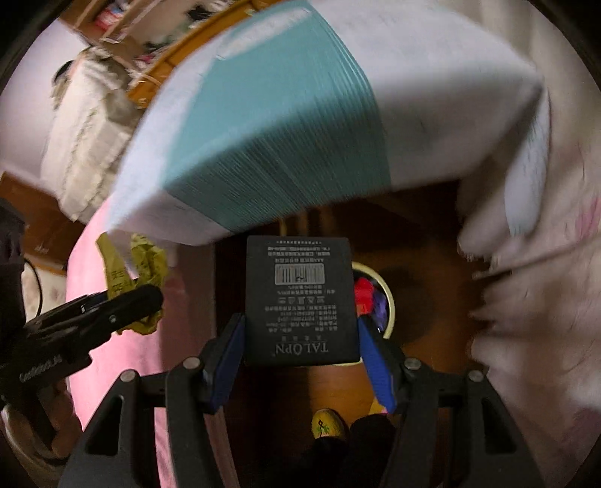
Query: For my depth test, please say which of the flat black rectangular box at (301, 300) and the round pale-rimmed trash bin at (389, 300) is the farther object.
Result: the round pale-rimmed trash bin
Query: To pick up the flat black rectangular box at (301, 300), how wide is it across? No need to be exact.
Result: approximately 59mm
